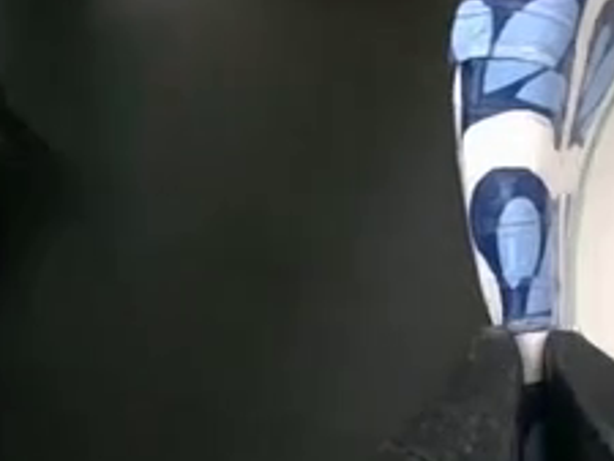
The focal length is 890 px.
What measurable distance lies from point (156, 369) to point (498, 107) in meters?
0.19

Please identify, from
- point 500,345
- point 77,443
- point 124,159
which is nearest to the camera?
point 500,345

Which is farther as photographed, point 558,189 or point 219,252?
point 219,252

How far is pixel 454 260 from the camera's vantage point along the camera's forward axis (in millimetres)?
286

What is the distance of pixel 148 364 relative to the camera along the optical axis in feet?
0.92

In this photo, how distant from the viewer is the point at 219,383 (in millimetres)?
276

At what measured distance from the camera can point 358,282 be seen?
11.28 inches

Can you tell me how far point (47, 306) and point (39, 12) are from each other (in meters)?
0.12

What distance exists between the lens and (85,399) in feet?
0.92

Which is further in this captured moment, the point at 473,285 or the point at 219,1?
the point at 219,1

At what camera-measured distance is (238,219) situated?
0.30m

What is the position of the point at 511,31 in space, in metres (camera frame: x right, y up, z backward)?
(0.027, 0.026, -0.114)

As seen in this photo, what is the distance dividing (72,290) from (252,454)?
80 millimetres

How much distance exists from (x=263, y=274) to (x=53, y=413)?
0.07 metres

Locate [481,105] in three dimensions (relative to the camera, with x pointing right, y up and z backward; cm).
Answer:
(2.3, 1.6, -11.1)

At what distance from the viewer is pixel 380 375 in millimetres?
272

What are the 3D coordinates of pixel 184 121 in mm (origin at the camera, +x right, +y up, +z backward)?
(-42, 39, -321)

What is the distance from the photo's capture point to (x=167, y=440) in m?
0.27

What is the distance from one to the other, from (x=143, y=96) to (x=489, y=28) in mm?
228

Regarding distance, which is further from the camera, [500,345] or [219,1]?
[219,1]

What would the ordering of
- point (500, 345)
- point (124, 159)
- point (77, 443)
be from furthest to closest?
point (124, 159) > point (77, 443) > point (500, 345)

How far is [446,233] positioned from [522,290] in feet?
0.63

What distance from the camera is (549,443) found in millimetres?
90
